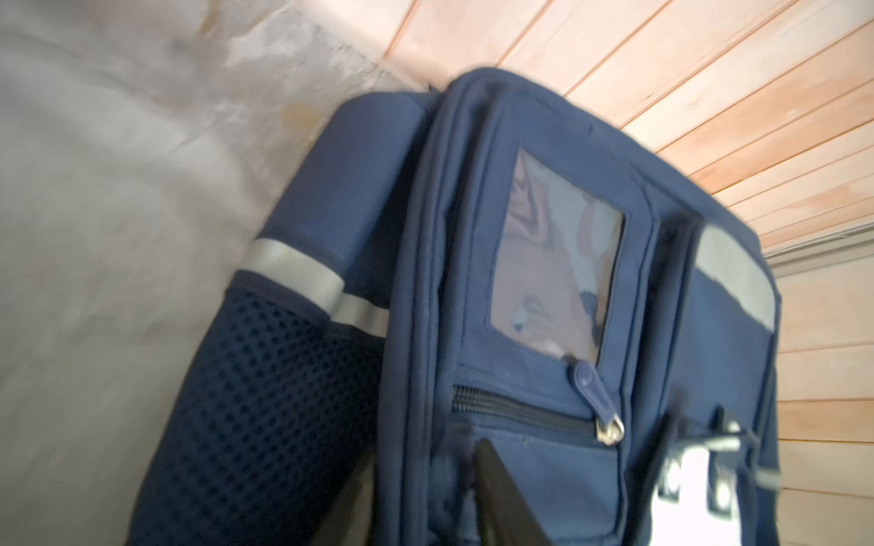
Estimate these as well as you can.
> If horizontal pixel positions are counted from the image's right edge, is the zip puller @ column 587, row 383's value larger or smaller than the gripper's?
smaller
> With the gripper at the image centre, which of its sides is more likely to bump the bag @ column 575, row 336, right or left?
right
